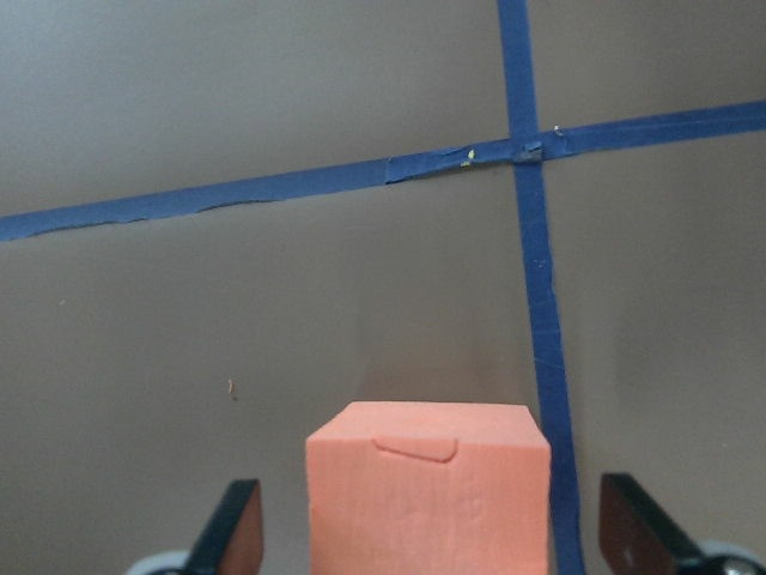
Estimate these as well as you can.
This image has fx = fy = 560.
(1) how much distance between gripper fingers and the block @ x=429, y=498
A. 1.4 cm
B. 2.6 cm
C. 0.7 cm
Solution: B
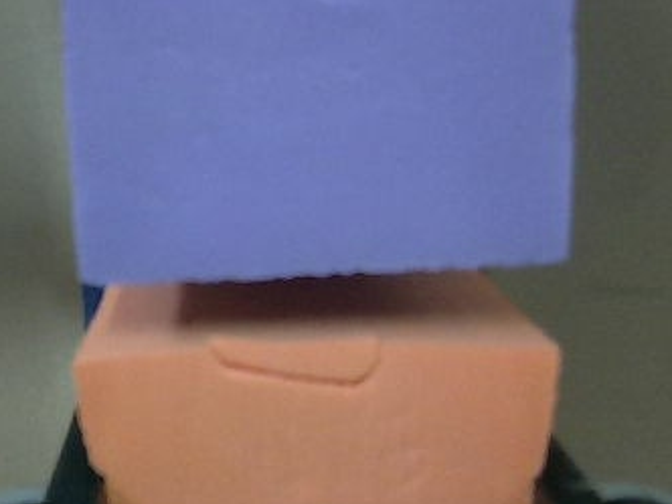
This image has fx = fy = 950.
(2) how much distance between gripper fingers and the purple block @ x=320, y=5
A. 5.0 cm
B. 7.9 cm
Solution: B
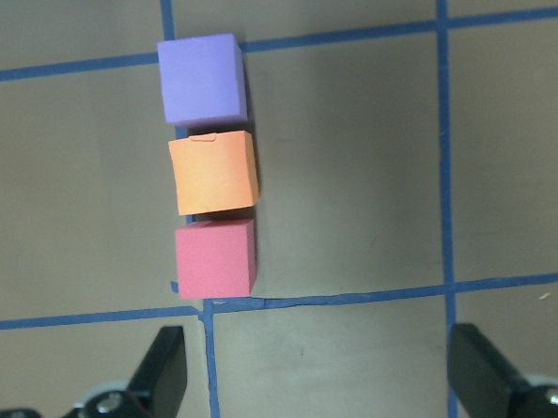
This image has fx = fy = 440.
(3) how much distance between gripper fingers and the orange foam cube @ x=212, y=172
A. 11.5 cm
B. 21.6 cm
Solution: B
